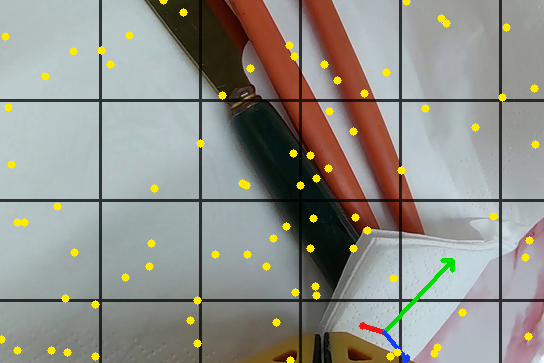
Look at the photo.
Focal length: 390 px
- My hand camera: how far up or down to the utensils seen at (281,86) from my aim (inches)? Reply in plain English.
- 2.2in up relative to the gripper axis.
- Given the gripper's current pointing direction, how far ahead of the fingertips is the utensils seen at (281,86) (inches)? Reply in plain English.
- Estimated 1.1in.
